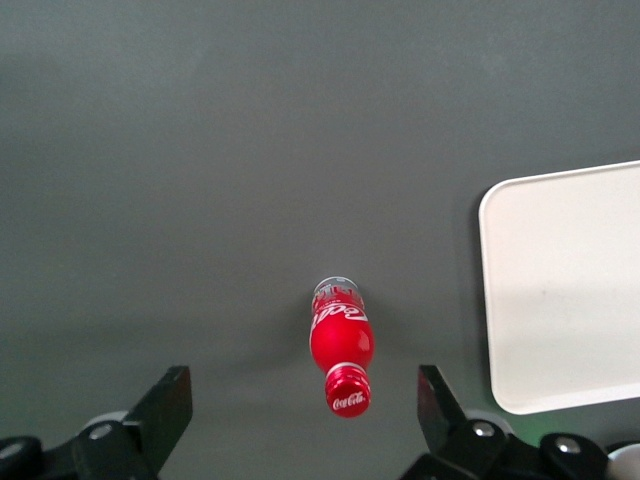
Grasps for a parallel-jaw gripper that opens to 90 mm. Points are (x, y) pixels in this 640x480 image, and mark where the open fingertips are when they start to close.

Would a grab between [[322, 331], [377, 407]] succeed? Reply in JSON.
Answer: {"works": true}

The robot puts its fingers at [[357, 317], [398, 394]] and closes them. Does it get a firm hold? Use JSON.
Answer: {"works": false, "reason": "slips"}

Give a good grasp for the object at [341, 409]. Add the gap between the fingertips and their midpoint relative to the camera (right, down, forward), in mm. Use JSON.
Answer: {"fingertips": [[306, 346], [393, 364]], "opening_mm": 59, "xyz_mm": [17, 75, 250]}

